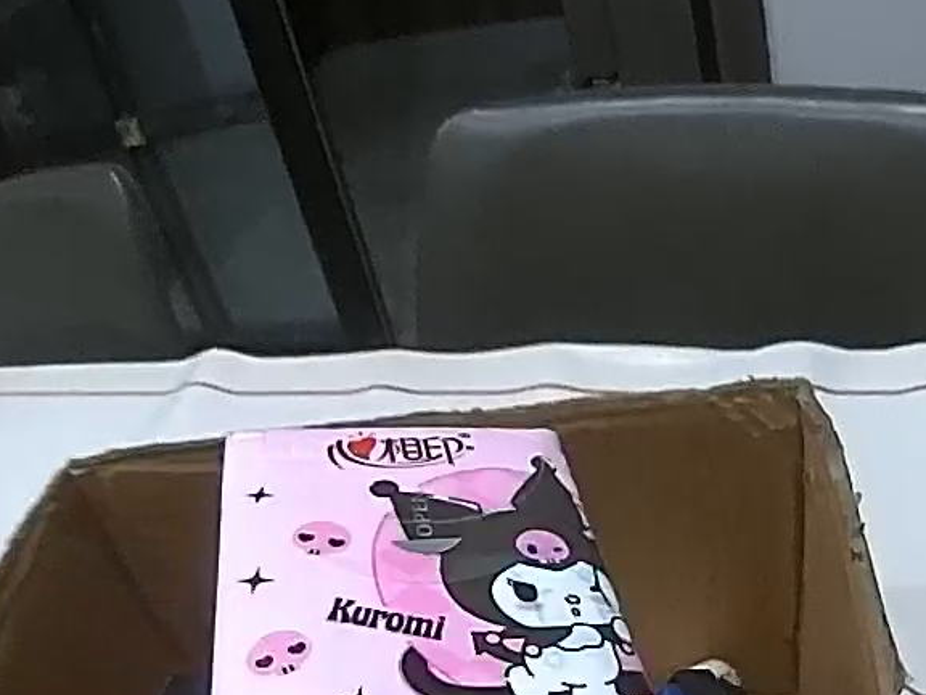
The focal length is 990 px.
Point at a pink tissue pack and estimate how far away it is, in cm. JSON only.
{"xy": [425, 629], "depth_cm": 10.9}
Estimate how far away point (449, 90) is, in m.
2.894
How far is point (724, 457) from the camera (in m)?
0.266
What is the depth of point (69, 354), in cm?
70.3
